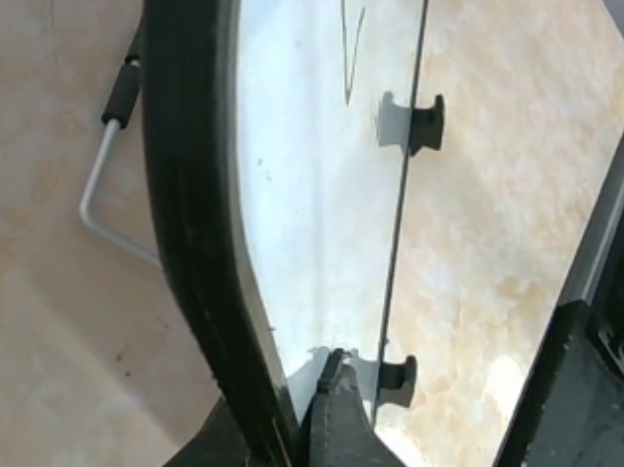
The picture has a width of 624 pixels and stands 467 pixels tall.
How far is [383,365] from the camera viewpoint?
349 millimetres

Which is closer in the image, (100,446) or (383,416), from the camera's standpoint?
(100,446)

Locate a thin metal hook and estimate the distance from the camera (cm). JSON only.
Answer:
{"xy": [100, 167], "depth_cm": 29.4}

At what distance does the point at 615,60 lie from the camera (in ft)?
2.35

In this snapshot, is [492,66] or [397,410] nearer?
[397,410]

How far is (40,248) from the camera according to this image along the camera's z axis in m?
0.27

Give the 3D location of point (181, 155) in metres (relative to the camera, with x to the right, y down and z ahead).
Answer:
(-0.011, -0.007, 0.067)

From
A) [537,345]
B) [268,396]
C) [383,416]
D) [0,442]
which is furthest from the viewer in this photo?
[537,345]

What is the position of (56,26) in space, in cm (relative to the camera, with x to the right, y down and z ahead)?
(-9.9, -8.0, 30.1)

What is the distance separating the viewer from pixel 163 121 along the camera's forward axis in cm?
6.7

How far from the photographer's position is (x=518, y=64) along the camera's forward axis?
57.7 centimetres

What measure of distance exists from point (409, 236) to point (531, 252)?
130 mm

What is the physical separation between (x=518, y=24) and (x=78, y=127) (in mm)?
404

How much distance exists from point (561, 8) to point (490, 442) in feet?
1.32

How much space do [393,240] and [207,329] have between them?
29.3 cm

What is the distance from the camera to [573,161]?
599 millimetres

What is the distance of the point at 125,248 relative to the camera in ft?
0.96

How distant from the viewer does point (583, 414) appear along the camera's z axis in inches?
19.35
